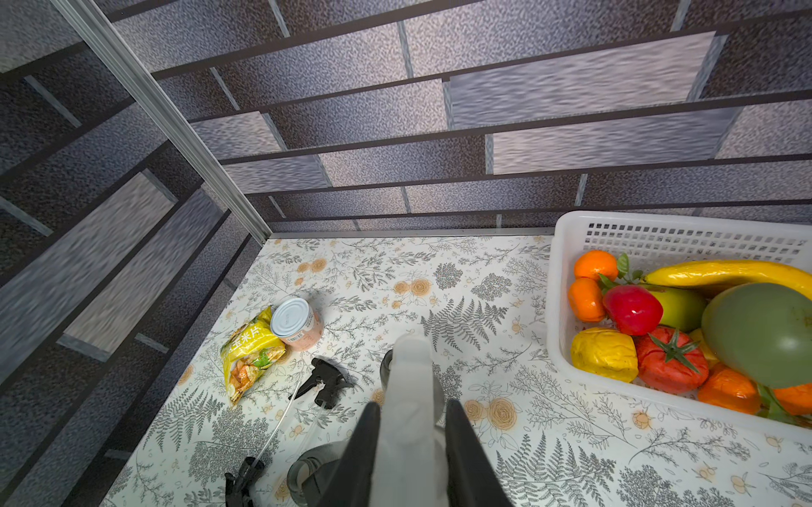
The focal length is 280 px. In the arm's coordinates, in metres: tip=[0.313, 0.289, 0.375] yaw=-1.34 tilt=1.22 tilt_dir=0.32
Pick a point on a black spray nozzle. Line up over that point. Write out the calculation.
Black spray nozzle: at (327, 381)
Where the gripper would land: (411, 417)
Offset right in the picture ≈ -0.221 m
Offset up in the picture ≈ 0.149 m
Picture right, in the arm's axes = (cos(yaw), sin(yaw)) = (cos(-1.34), sin(-1.34)) = (0.229, -0.973)
Picture up, in the arm's axes = (-sin(yaw), cos(yaw)) = (0.973, 0.229)
Move = offset right · picture right + offset up · picture up = -0.221 · (0.229, -0.973) + 0.149 · (0.973, 0.229) = (0.094, 0.249) m
Goal = tip + move = (0.313, 0.289) + (0.094, 0.249) = (0.407, 0.538) m
Length of the move = √(0.094² + 0.249²) = 0.266 m
Lined up already (within 0.02 m)? 0.266 ≥ 0.02, so no
